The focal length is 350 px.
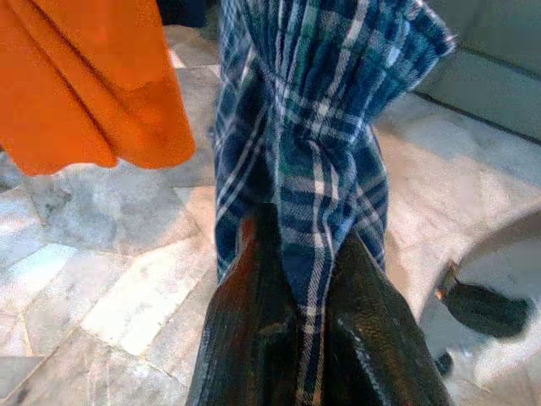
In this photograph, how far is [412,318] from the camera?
2.40 inches

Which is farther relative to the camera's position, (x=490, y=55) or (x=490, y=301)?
(x=490, y=55)

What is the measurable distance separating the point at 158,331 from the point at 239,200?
2.279ft

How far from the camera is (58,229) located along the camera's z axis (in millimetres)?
828

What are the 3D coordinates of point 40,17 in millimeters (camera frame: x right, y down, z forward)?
(-311, -249, 458)

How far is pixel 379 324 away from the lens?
57 millimetres

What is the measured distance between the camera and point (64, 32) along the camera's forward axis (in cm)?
47.4

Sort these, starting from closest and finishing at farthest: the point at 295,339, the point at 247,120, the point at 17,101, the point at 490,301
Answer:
the point at 295,339, the point at 247,120, the point at 490,301, the point at 17,101

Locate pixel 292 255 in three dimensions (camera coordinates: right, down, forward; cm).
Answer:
(0.3, 1.0, 6.5)

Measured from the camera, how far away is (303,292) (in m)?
0.062

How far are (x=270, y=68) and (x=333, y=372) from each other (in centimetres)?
6.0

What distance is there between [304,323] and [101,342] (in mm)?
783

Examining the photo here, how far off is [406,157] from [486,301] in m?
0.636

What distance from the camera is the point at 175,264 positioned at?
0.788m

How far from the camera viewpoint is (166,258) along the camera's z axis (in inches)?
31.27

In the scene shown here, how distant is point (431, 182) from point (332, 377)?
0.966 meters

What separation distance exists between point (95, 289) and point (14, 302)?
17.2 centimetres

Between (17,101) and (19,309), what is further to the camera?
(19,309)

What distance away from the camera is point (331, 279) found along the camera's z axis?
0.217 ft

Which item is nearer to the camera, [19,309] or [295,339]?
[295,339]

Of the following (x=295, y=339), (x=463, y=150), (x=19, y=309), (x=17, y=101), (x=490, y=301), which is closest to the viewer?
(x=295, y=339)

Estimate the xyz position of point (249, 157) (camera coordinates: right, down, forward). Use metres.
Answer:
(-0.008, -0.015, 0.114)

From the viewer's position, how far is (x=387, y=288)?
64mm
